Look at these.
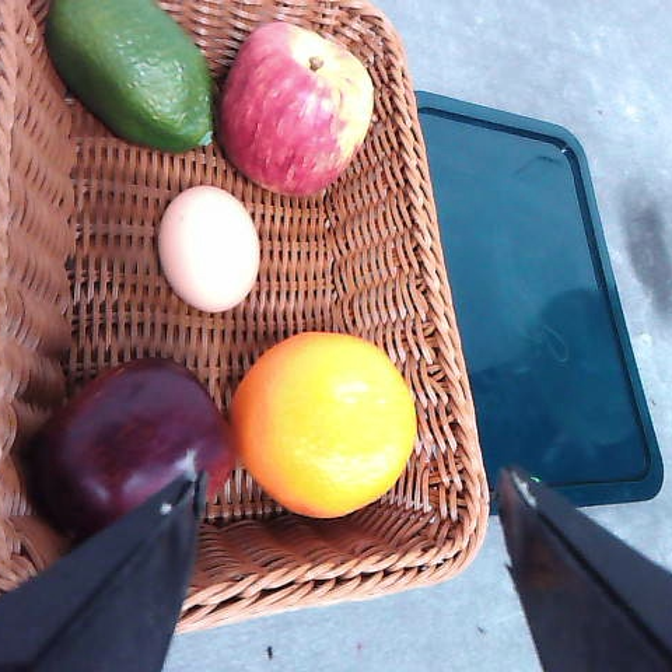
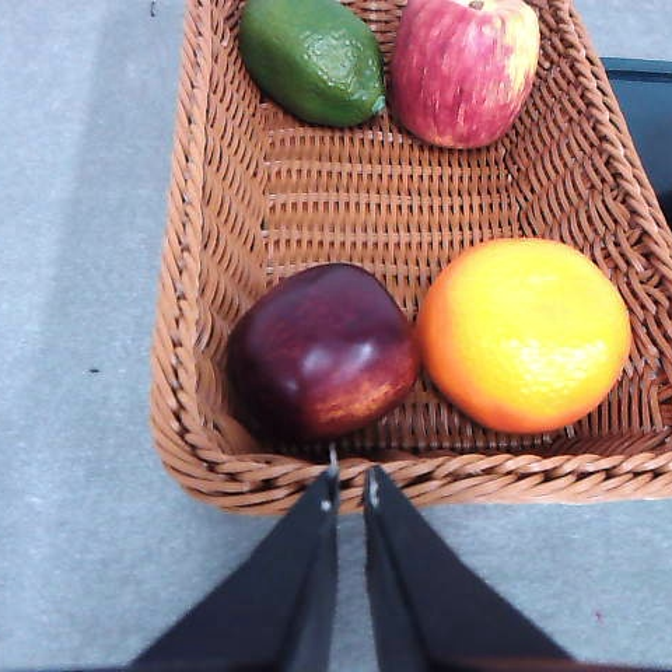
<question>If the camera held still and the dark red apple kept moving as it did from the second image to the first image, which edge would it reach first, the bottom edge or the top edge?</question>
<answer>the top edge</answer>
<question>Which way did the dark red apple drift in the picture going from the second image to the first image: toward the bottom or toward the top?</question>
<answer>toward the top</answer>
